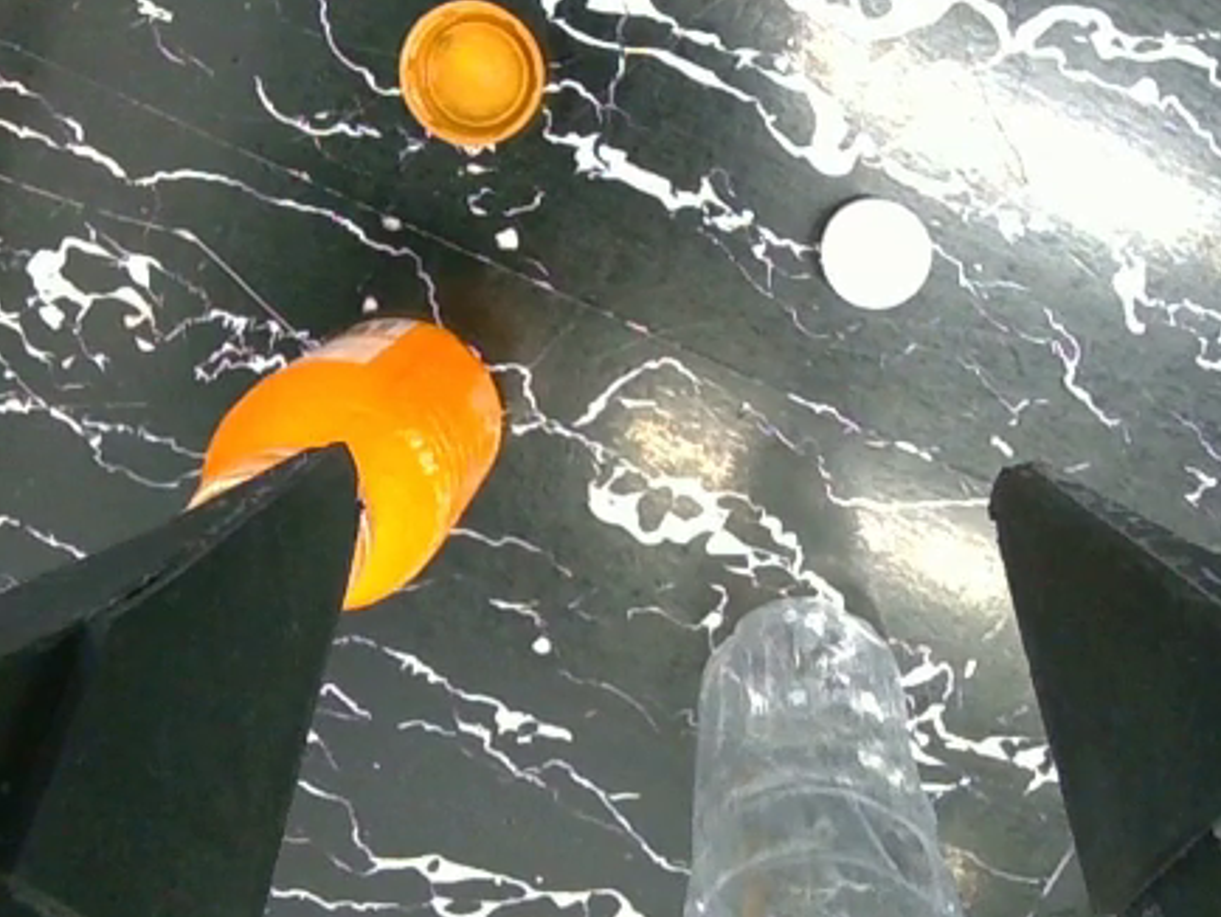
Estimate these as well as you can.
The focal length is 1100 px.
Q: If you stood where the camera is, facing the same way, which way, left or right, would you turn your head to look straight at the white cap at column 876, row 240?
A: Right
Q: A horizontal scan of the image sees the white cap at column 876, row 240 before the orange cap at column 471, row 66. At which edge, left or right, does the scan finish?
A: Left
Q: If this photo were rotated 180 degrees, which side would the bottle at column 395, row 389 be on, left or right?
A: Right
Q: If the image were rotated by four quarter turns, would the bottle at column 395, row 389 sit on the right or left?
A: Left
